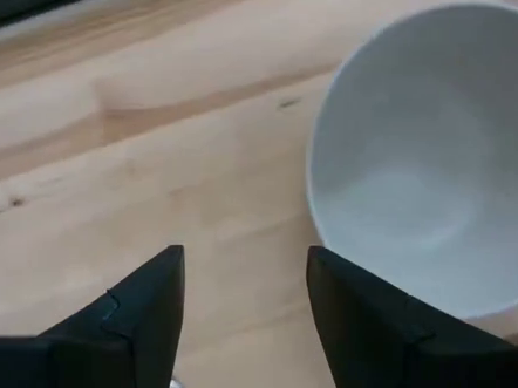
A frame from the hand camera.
> Which way is the white bowl at (450, 144) from the fingertips, left or right, and how far?
a) 15.2 centimeters to the right b) 15.2 centimeters to the left
a
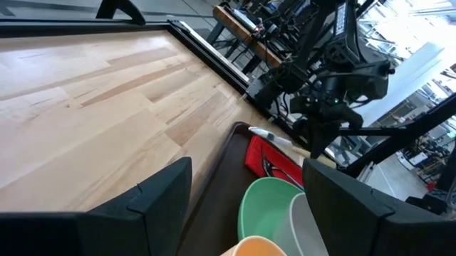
> Which way is the cup at (255, 245) from the fingertips, left or right, and how far?
1.4 centimeters to the right.
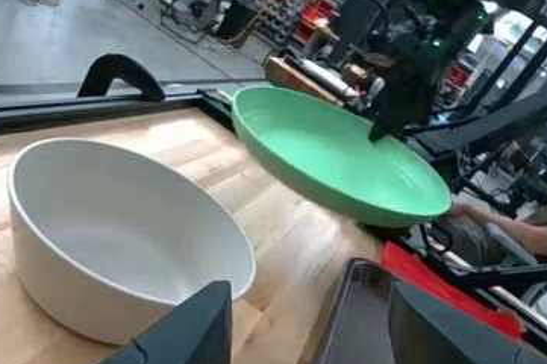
> Which way is the white bowl at (126, 238) from the fingertips, left or right, and how far?
a) 12.8 centimeters to the left b) 12.8 centimeters to the right
a
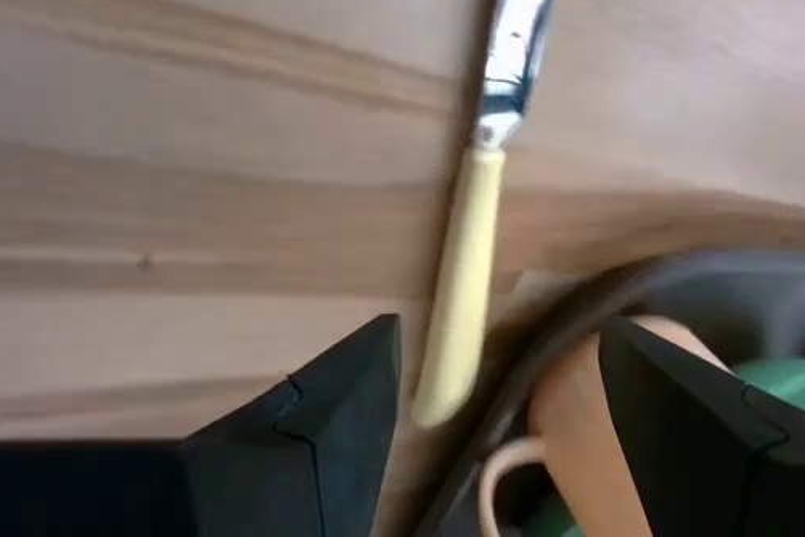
> Which way is the cream handle at (455, 335) from the fingertips, left or right, and how far?
1.2 centimeters to the left.
